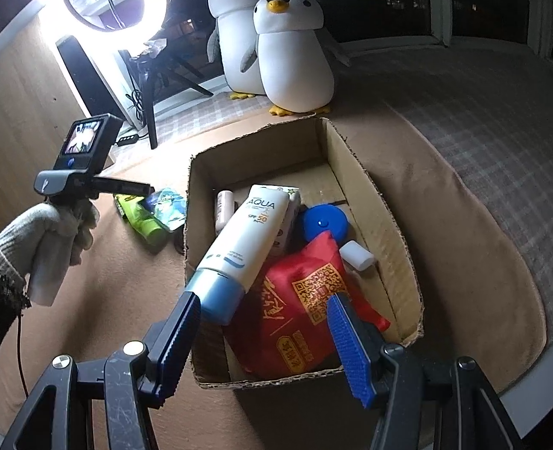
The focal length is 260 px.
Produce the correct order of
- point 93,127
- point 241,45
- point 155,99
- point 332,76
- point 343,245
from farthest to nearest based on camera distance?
1. point 155,99
2. point 241,45
3. point 332,76
4. point 93,127
5. point 343,245

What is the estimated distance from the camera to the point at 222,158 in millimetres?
309

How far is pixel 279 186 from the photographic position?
0.274 m

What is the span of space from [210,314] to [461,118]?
0.455 m

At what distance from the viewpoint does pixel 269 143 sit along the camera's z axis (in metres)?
0.306

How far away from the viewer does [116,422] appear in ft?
0.134

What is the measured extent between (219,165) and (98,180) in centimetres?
15.6

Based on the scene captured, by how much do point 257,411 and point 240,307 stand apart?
3.83 inches

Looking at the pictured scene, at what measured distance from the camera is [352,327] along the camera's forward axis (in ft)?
0.292

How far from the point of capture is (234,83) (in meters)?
0.469

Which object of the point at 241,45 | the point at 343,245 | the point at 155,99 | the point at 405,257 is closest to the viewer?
the point at 405,257

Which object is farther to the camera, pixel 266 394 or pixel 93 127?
pixel 93 127

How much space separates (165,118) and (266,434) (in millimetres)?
611

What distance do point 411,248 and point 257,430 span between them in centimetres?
22.1

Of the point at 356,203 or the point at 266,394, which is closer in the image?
the point at 266,394

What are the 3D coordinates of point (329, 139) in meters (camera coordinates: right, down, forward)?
(0.062, -0.098, 0.291)

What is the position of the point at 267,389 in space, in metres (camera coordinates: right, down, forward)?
(-0.006, 0.140, 0.194)

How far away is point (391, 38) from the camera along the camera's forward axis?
0.532m

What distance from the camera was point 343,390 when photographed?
0.181 m

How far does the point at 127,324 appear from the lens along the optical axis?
0.258 meters

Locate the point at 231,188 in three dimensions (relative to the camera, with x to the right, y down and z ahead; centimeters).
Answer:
(-5.7, -4.7, 33.1)

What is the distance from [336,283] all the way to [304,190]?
145 mm

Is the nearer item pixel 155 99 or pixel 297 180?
pixel 297 180
